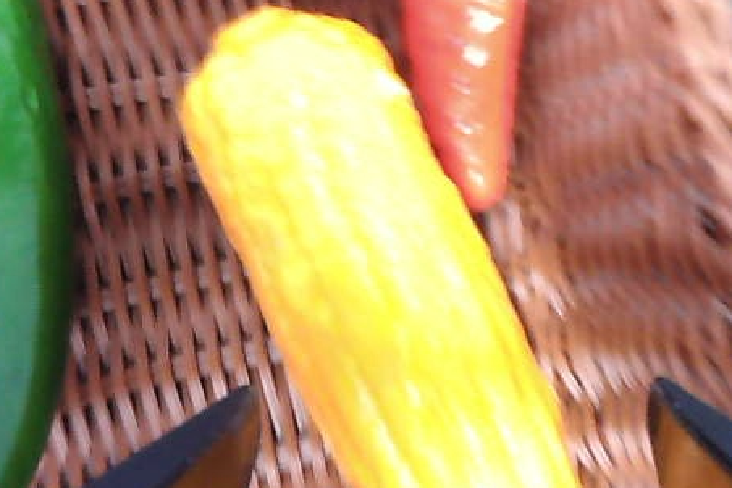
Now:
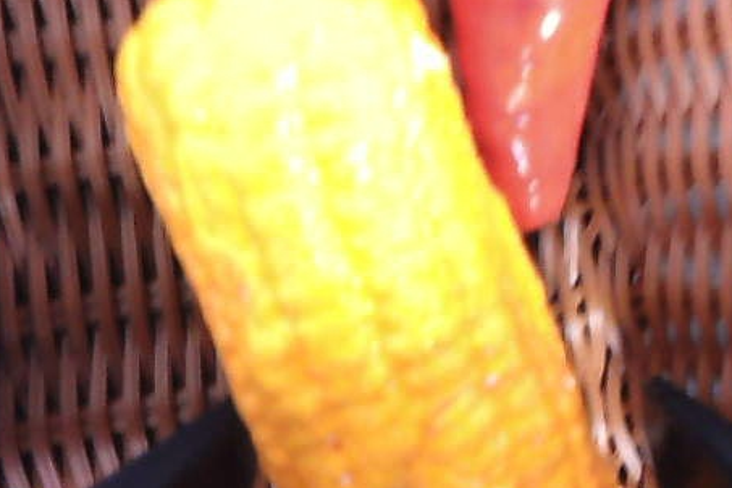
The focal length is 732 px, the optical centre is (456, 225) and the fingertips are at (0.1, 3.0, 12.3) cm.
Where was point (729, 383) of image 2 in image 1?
[631, 311]
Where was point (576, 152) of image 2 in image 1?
[510, 153]
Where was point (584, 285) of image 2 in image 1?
[527, 255]
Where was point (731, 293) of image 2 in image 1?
[624, 244]
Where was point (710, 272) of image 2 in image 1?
[609, 232]
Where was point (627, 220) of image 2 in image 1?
[554, 203]
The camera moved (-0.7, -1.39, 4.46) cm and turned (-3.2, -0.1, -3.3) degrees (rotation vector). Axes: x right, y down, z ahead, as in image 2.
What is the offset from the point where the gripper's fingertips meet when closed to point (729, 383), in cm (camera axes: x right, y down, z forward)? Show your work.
Match in image 1: (631, 311)
Lens distortion: small
Without the rotation = (631, 311) rotated by (3.2, 0.1, 3.3) degrees = (627, 280)
Parallax in y = 280 − 383 = -103 px
Pixels from centre = 280 − 225 = 55 px
Depth = (focal length × move down − pixels from centre × move ahead) ÷ parallax = (732 × (-1.39) − 55 × 4.46) ÷ (-103) = (-1017.48 − 245.3) ÷ (-103) = -1262.78 ÷ (-103) = 12.3 cm
Right of the camera = (x − centre x) × depth ÷ focal length = (729 − 456) × 12.3 ÷ 732 = 4.6 cm
Down from the camera = (y − centre y) × depth ÷ focal length = (383 − 225) × 12.3 ÷ 732 = 2.7 cm
From the fingertips = (right, down, depth) − fingertips = (4.6, 2.7, 12.3) − (0.1, 3.0, 12.3) = (4.5, -0.3, 0.0) cm
If I closed now, would that point be between the fingertips? maybe
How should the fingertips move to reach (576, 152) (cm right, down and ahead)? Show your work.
Match in image 1: (510, 153)
Lens distortion: small
Without the rotation = (510, 153) rotated by (3.2, 0.1, 3.3) degrees = (517, 115)
Parallax in x = 517 − 576 = -59 px
Pixels from centre = 517 − 456 = 61 px
Depth = (focal length × move right − pixels from centre × move ahead) ÷ parallax = (732 × (-0.7) − 61 × 4.46) ÷ (-59) = (-512.4 − 272.06) ÷ (-59) = -784.46 ÷ (-59) = 13.3 cm
Right of the camera = (x − centre x) × depth ÷ focal length = (576 − 456) × 13.3 ÷ 732 = 2.2 cm
Down from the camera = (y − centre y) × depth ÷ focal length = (152 − 225) × 13.3 ÷ 732 = -1.3 cm
From the fingertips = (right, down, depth) − fingertips = (2.2, -1.3, 13.3) − (0.1, 3.0, 12.3) = (2.1, -4.3, 1.0) cm
If I closed now, would that point be between the fingertips? no
